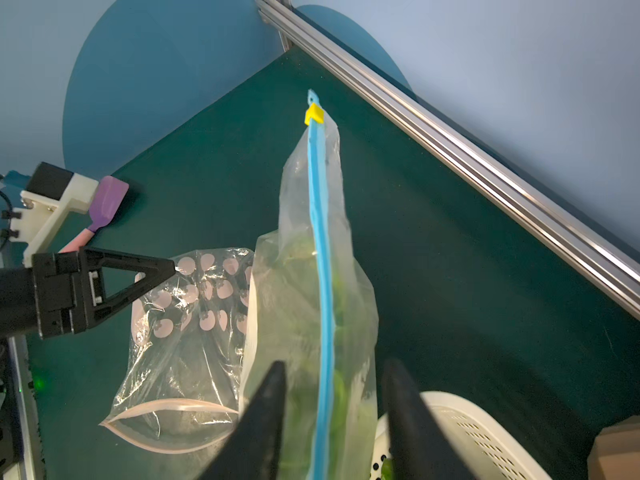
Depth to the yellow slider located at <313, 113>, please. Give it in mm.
112 millimetres
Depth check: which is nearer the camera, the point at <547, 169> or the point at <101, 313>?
the point at <101, 313>
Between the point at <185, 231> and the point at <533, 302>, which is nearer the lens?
the point at <533, 302>
